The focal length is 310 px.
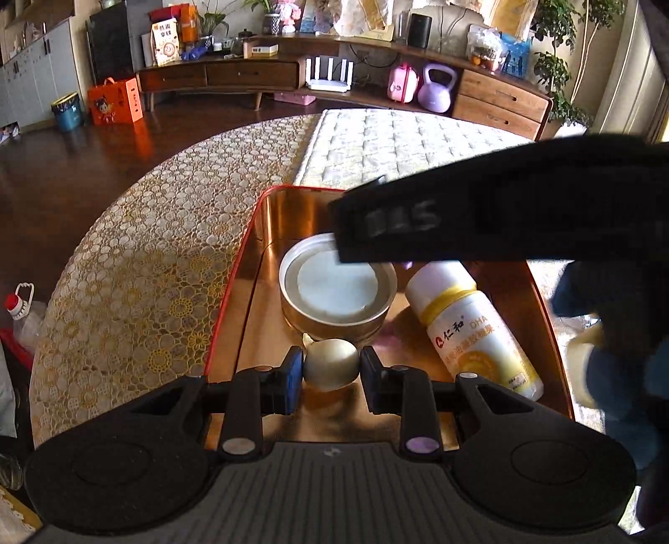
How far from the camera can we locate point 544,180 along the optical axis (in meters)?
0.039

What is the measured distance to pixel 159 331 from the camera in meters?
0.200

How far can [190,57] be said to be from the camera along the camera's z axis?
1410 millimetres

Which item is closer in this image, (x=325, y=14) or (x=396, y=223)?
(x=396, y=223)

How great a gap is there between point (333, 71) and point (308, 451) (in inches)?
72.84

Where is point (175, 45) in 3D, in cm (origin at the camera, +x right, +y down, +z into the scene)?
(-100.8, -151.3, 141.9)

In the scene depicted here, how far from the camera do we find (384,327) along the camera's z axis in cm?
20.9

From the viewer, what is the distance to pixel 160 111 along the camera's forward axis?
166.6 cm

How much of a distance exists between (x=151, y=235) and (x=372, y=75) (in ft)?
5.848

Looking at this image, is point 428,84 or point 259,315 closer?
point 259,315

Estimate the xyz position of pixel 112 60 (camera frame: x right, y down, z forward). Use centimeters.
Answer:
(-149.7, -149.7, 134.5)

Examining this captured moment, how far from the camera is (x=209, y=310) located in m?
0.215

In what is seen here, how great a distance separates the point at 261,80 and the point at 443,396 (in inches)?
71.03

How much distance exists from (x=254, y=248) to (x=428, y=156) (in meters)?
0.299

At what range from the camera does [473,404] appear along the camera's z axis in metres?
0.074

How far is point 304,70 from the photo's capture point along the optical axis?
4.654 ft

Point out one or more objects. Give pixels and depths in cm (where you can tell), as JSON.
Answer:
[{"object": "pale onion-like bulb", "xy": [331, 364], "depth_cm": 13.7}, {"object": "white lid", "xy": [338, 289], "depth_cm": 19.5}, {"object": "red-rimmed tray", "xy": [234, 301]}, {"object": "red cap", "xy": [12, 301]}, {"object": "gold lace cloth", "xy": [138, 268]}]

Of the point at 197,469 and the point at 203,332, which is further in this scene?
the point at 203,332
